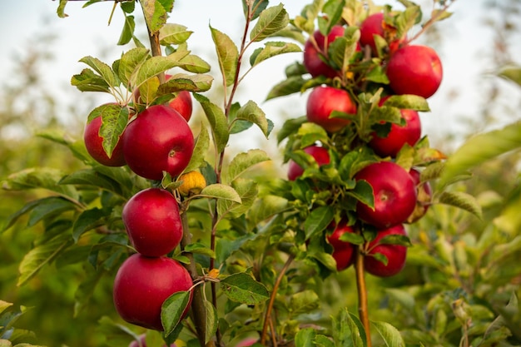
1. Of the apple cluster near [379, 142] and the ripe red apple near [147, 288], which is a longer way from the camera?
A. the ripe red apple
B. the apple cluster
B. the apple cluster
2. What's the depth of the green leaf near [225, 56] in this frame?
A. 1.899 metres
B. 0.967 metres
B. 0.967 metres
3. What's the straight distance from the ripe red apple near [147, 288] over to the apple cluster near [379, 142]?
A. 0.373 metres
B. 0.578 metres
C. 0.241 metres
A. 0.373 metres
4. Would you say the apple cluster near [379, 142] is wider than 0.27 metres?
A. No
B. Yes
A. No
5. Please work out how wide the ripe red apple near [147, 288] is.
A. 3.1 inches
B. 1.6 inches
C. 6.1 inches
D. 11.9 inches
A. 3.1 inches
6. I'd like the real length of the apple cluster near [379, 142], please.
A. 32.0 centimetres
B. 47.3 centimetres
A. 32.0 centimetres
